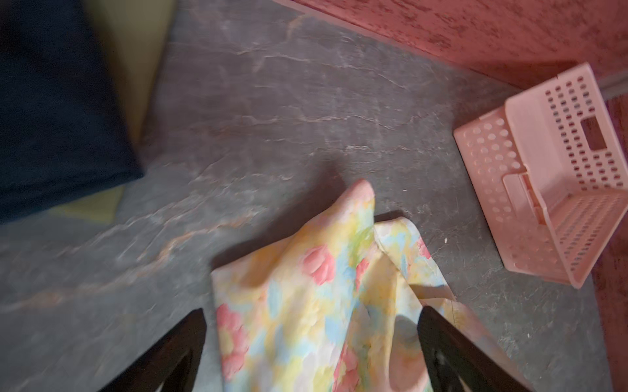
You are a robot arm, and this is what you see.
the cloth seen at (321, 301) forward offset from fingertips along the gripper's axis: 6.5 cm
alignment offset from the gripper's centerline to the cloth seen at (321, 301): right by 0.8 cm and down by 7.1 cm
